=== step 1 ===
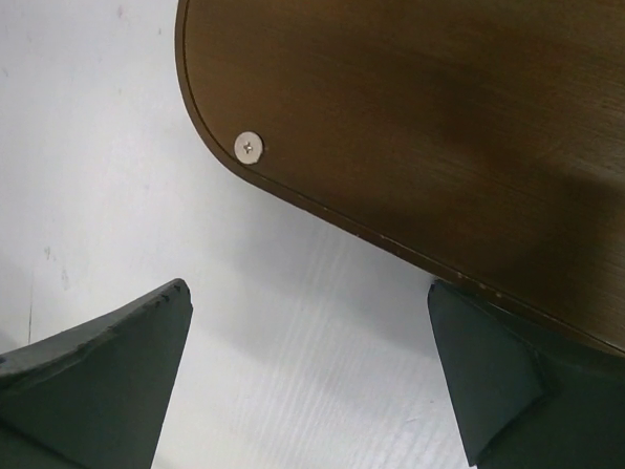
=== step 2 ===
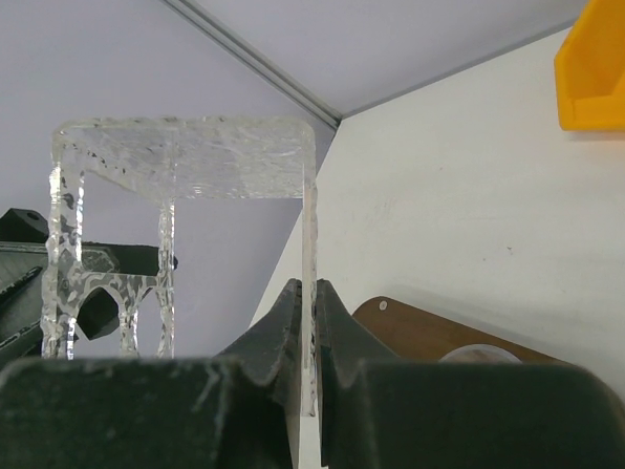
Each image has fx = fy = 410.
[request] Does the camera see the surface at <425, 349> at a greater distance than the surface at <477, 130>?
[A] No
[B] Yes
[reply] [A] No
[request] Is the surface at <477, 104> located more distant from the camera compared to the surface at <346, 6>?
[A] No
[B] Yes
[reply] [A] No
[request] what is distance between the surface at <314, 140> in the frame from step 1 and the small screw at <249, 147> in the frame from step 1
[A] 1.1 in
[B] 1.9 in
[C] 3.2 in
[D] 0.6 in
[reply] [A] 1.1 in
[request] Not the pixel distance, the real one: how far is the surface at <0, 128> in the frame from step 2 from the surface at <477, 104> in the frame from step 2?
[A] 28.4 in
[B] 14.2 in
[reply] [A] 28.4 in
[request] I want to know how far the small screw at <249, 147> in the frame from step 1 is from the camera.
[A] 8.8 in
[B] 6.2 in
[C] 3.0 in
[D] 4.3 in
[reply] [B] 6.2 in
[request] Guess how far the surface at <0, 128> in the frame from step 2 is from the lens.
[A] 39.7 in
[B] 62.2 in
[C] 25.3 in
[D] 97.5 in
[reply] [C] 25.3 in
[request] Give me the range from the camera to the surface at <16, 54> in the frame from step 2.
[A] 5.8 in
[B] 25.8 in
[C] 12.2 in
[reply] [B] 25.8 in
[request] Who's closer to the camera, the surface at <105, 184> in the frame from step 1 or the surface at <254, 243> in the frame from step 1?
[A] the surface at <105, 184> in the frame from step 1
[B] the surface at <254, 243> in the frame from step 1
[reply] [B] the surface at <254, 243> in the frame from step 1
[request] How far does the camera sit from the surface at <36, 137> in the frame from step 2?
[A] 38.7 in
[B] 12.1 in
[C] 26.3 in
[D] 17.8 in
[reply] [C] 26.3 in
